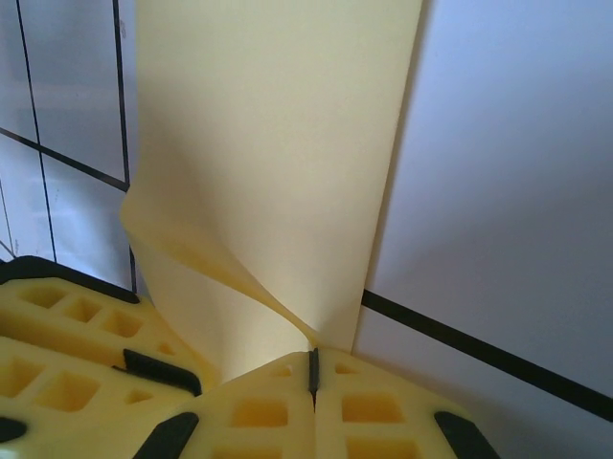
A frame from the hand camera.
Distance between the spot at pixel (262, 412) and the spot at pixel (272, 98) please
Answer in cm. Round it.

7 centimetres

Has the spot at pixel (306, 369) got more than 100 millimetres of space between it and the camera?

Nope

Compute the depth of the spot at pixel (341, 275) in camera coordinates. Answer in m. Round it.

0.09 metres

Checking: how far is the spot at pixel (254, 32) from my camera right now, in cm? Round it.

9 centimetres

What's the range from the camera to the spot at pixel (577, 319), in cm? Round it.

6 centimetres

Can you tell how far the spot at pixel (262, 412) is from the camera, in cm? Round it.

7 centimetres

